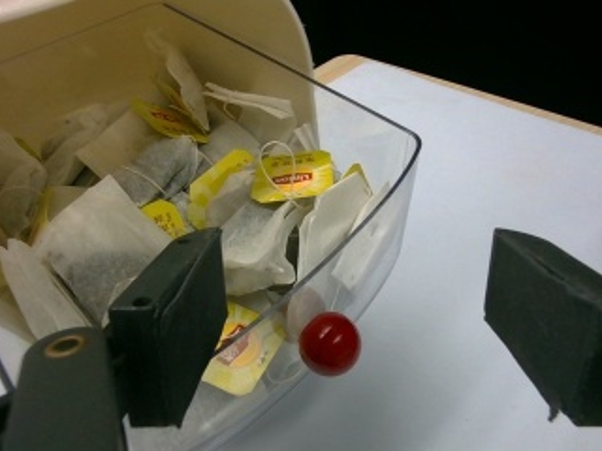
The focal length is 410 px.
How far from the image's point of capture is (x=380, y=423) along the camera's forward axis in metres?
0.216

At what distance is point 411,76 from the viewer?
0.465 m

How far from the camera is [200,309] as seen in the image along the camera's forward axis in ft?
0.275

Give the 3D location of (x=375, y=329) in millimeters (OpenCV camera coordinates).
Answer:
(47, 65, 254)

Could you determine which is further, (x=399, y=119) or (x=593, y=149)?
(x=399, y=119)

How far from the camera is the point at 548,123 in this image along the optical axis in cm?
36.4

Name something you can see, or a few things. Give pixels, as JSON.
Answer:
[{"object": "clear drawer", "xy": [388, 202]}]

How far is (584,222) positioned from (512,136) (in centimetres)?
11.1

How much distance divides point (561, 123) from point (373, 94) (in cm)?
18.9

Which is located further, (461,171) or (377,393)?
(461,171)

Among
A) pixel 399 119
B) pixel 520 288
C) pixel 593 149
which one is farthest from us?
pixel 399 119

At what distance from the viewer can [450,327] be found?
0.806 feet

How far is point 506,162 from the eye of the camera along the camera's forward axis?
337mm

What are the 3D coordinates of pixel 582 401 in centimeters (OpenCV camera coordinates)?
(4.8, 3.0, 6.6)

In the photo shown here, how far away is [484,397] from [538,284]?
169mm

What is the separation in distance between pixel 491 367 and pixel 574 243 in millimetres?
116

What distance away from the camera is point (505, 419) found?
0.206 m

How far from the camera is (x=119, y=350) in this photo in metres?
0.068
